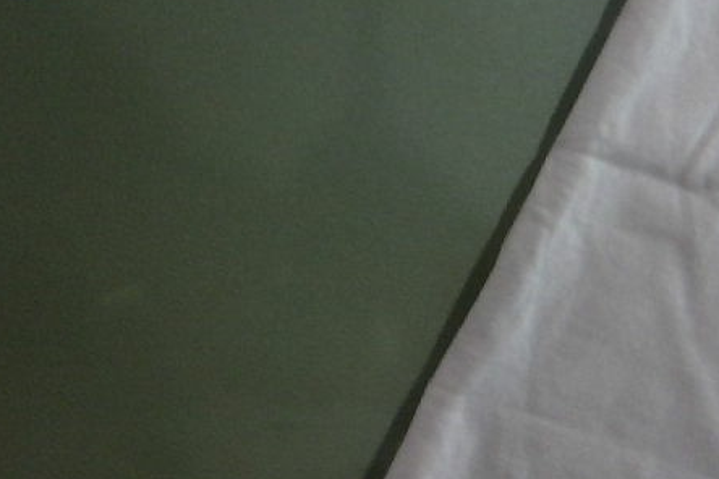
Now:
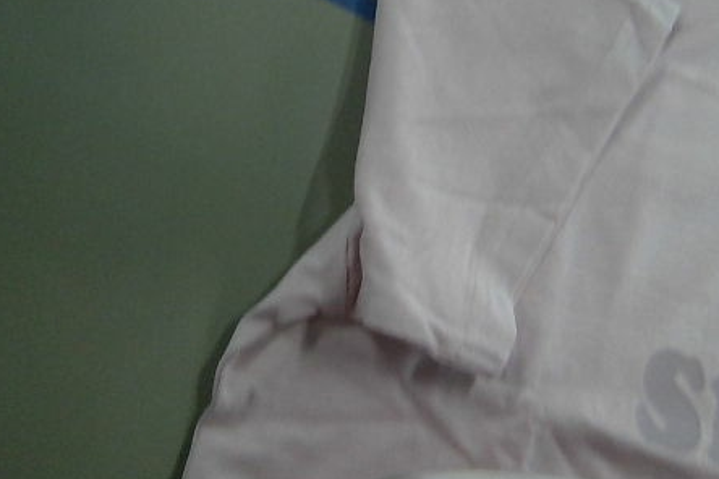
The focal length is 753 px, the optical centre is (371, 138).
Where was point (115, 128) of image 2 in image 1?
out of view
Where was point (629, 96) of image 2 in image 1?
out of view
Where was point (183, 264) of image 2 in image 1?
out of view
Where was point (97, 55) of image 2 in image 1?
out of view
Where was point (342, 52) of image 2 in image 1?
out of view
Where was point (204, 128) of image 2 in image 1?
out of view
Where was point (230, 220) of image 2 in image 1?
out of view
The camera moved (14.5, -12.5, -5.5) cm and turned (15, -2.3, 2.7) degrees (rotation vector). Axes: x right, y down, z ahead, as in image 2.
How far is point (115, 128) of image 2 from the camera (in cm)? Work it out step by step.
Same point in image 1: out of view, so can't triangulate
Depth ≈ 27.1 cm
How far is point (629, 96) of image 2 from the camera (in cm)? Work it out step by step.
Same point in image 1: out of view, so can't triangulate
Depth ≈ 30.9 cm
